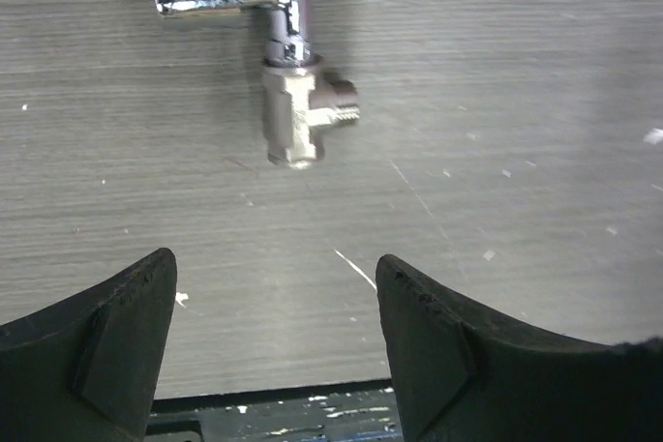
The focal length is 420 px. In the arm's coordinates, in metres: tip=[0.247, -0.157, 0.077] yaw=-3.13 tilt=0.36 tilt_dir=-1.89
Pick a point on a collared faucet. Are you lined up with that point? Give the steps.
Collared faucet: pixel (310, 103)
Going straight down, the gripper lands at: (258, 176)
Error right in the picture: about 0.019 m
Error up in the picture: about 0.043 m
Picture right, in the arm's axes = (cos(yaw), sin(yaw)) = (cos(-3.13), sin(-3.13)) = (-1.000, -0.012)
Picture up, in the arm's axes = (-sin(yaw), cos(yaw)) = (0.012, -1.000)
Move = error right * picture right + error up * picture up = 0.019 * (-1.000, -0.012) + 0.043 * (0.012, -1.000) = (-0.018, -0.043) m
Goal = tip + move = (0.247, -0.157) + (-0.018, -0.043) = (0.229, -0.200) m
Distance to move = sqrt((-0.018)^2 + (-0.043)^2) = 0.047 m
Lined up (within 0.02 m)? 0.047 >= 0.02, so no
